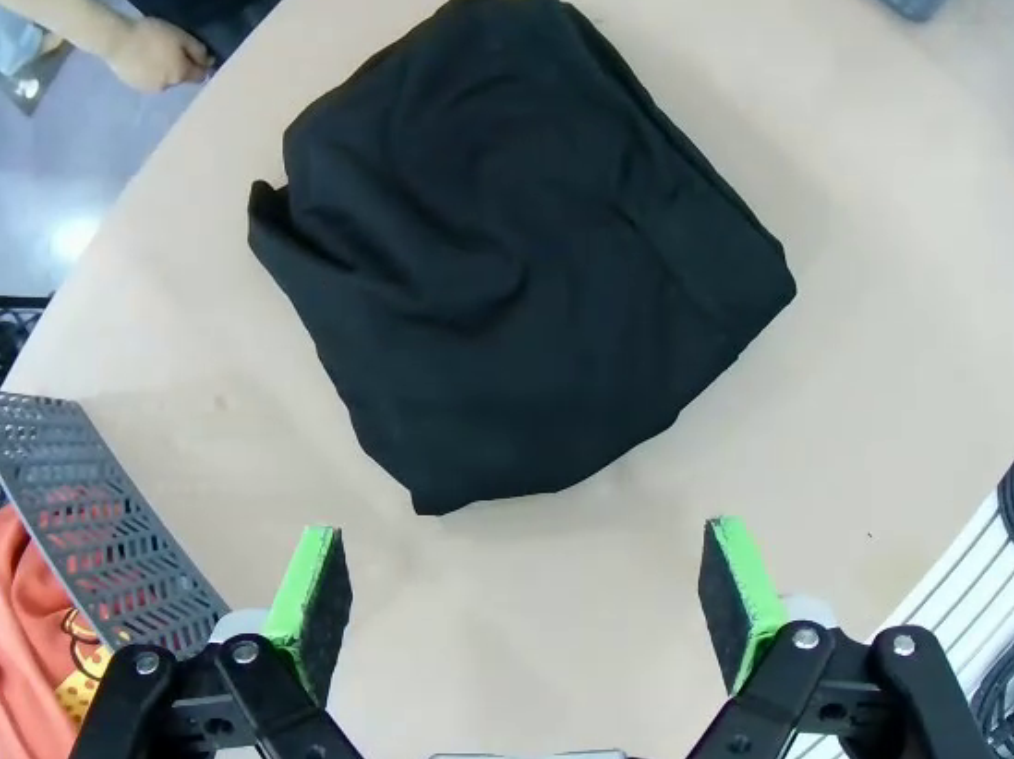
Please check if the black garment seen at x=516, y=263's width goes beyond 39 cm. (Y/N) Answer: N
In this picture, how far from the camera is the black garment seen at x=516, y=263? Answer: 32.1 cm
